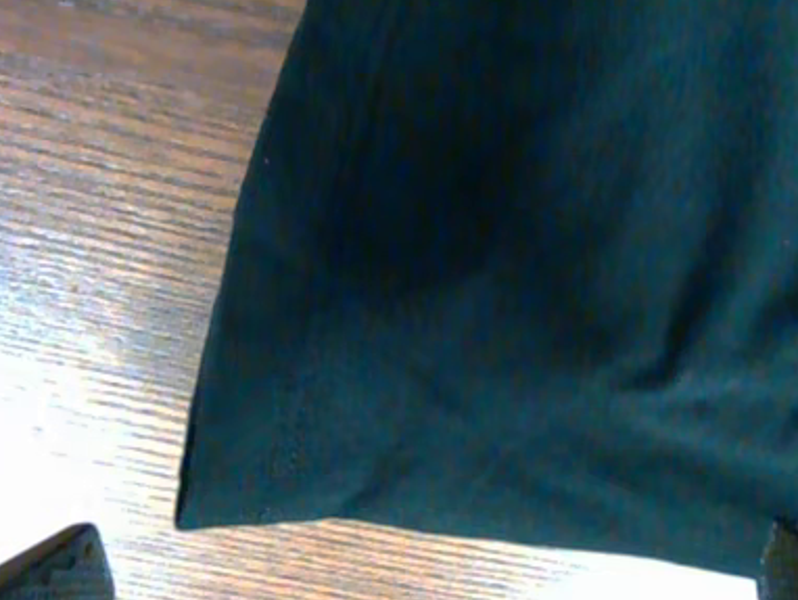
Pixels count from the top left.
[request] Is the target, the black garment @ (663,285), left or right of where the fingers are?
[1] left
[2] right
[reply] [2] right
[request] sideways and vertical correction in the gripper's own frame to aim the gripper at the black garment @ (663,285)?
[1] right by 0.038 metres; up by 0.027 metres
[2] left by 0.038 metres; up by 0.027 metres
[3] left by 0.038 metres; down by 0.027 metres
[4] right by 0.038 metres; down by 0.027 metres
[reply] [1] right by 0.038 metres; up by 0.027 metres
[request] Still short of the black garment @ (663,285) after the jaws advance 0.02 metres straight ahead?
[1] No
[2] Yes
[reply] [2] Yes
